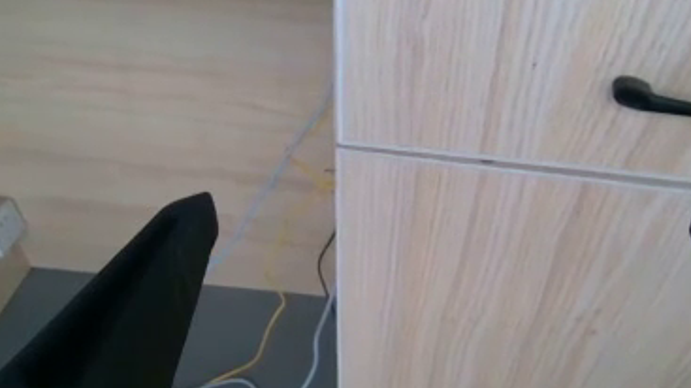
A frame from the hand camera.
Behind point <392, 228>, at a greater camera distance, sits point <21, 277>, by 88.7 centimetres.
The camera's distance to the drawers @ <567, 40> comes out to 31.9 centimetres.
As the crow flies, point <450, 226> to the drawers @ <567, 40> is 15.0 centimetres.
How much farther point <234, 306> is than point <450, 226> from the camera: 83.5 centimetres.
From the lens, point <484, 198> is about 39.9 centimetres away.
Looking through the camera, point <562, 277> is about 43.9 centimetres away.
